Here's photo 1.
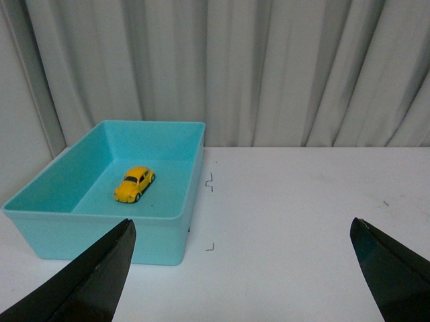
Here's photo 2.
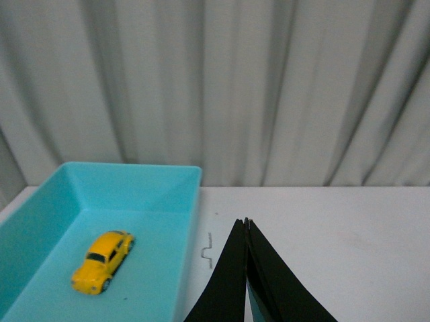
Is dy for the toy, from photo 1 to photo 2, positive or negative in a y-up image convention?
negative
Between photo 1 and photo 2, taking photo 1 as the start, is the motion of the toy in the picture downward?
yes
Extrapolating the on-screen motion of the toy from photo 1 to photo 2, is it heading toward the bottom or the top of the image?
the bottom
